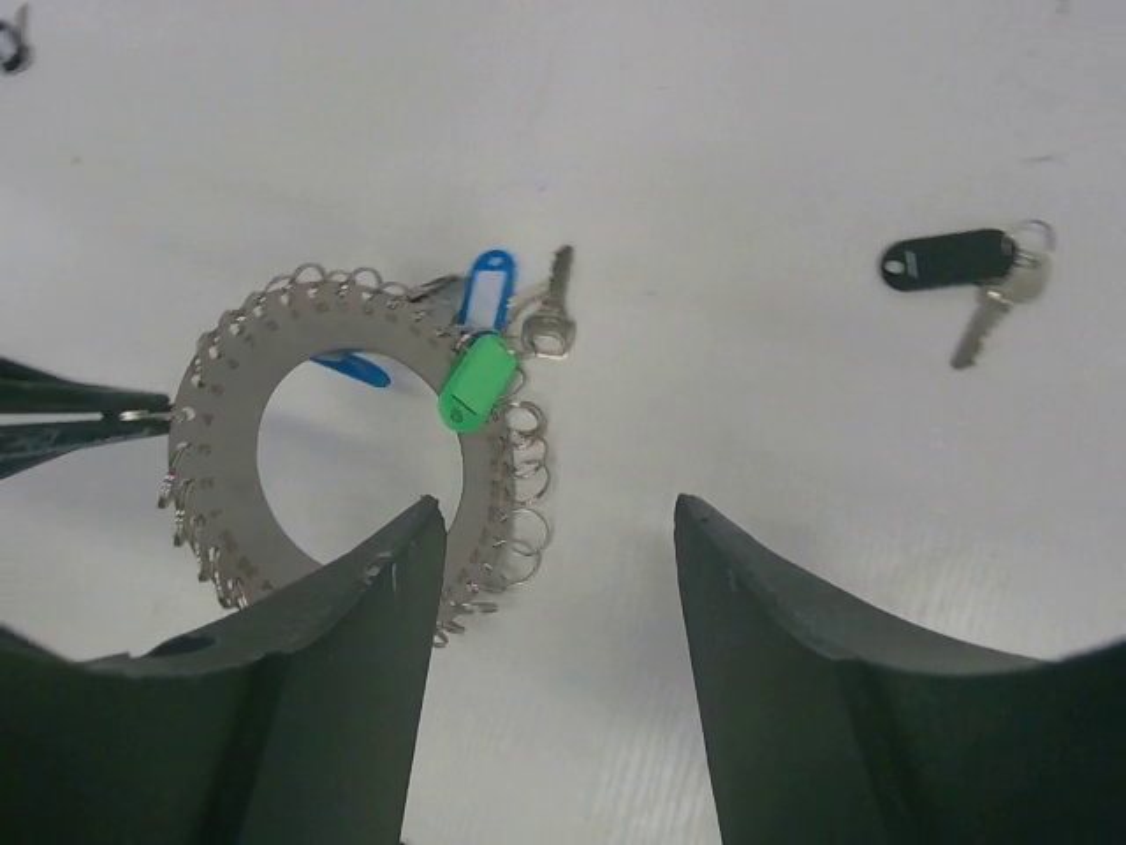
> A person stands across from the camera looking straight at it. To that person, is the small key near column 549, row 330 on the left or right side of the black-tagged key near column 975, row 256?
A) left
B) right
B
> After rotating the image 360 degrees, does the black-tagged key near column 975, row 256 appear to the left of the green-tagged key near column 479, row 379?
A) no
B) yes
A
